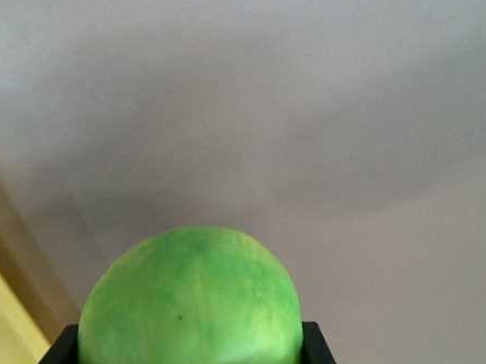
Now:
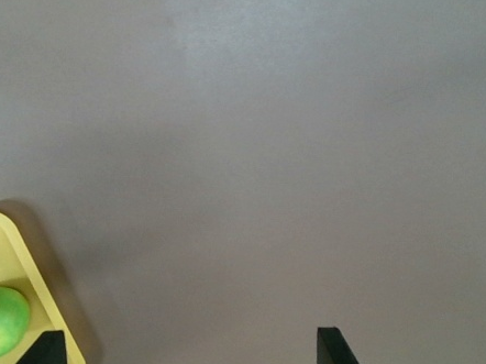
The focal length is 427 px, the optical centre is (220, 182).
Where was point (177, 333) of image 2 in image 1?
hidden
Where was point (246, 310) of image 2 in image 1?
[349, 319]
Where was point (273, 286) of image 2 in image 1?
[403, 282]
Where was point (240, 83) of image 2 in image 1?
out of view
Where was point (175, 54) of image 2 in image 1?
out of view
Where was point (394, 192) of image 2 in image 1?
out of view
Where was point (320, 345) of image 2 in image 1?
on the gripper
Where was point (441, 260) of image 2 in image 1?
out of view
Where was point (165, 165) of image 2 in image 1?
[207, 38]
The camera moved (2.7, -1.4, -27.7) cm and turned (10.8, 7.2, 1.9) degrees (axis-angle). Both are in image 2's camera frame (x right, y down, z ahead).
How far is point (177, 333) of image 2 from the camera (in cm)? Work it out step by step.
Match in image 1: hidden, so can't triangulate
Estimated depth ≈ 58.7 cm
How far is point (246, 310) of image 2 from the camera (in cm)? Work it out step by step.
Match in image 1: (349, 319)
Lens distortion: small
Without the rotation = (349, 319) rotated by (-10.8, -7.2, -1.9) degrees = (306, 405)
Disparity in y = 405 - 310 = 95 px
Pixels from centre = 405 - 182 = 223 px
Depth = (focal length × move down - pixels from centre × move ahead) / disparity = (427 × (-1.4) - 223 × (-27.7)) / 95 = (-597.8 - (-6177.1)) / 95 = 5579.3 / 95 = 58.7 cm
